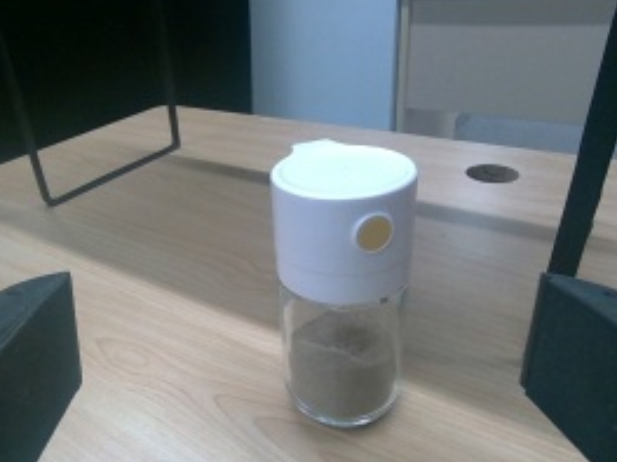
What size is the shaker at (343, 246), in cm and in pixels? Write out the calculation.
Real span ≈ 14.6 cm
Opposite edges: (343, 144), (343, 427)
Apparent span = 427 − 144 = 283 px
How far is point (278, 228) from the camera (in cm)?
23.1
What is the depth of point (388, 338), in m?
0.248
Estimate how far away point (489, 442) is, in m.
0.255
